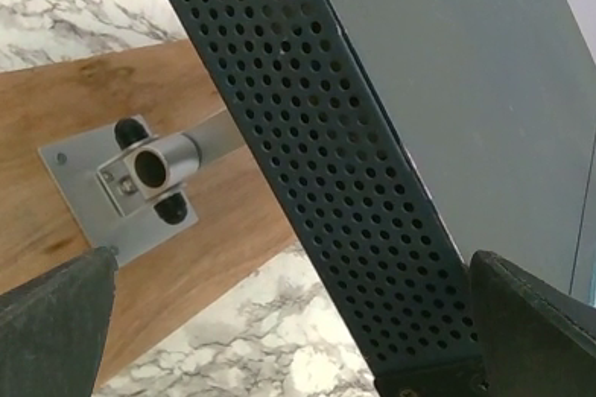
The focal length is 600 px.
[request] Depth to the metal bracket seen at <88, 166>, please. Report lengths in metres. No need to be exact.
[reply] 0.44
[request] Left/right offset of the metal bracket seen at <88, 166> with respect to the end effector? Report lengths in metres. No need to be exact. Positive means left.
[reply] 0.16
